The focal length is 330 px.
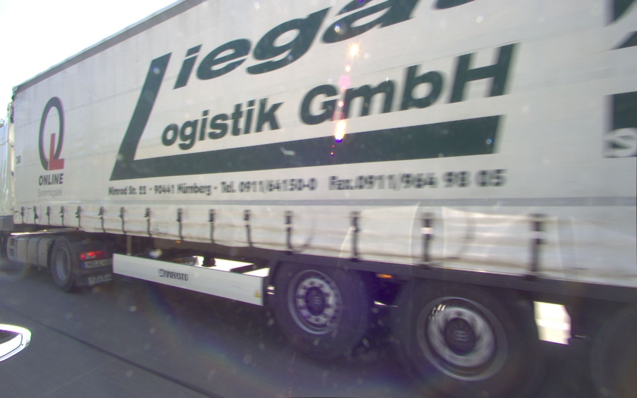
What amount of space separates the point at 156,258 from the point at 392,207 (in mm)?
4207

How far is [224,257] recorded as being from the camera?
14.5 ft

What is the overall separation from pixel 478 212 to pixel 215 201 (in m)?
2.67

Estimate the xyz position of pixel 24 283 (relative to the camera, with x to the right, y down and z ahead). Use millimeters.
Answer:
(-6001, 1530, 6647)

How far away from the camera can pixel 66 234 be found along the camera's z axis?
22.2ft

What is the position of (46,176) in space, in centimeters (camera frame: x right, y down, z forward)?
(-521, -52, 623)

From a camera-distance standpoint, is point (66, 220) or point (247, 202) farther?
point (66, 220)

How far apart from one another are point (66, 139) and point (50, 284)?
115 inches

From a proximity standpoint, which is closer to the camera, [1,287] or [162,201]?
[162,201]

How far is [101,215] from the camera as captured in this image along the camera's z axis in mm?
5084

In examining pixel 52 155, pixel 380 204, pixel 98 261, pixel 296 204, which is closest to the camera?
pixel 380 204

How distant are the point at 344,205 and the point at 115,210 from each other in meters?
3.86

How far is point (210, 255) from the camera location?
456 cm

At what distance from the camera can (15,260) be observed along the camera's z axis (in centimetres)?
737

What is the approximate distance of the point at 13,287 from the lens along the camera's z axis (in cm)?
628

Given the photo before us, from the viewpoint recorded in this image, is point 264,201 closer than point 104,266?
Yes

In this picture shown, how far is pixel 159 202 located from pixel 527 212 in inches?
161

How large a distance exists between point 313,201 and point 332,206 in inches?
10.0

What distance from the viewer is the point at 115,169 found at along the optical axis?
16.0ft

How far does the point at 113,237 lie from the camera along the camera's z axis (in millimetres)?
5932

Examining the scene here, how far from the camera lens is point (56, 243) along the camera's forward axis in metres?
6.14

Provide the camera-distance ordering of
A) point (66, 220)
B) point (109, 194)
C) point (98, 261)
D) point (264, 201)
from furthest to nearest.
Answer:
point (66, 220), point (98, 261), point (109, 194), point (264, 201)

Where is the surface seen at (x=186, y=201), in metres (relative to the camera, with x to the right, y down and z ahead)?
(-1.62, -0.04, 4.00)
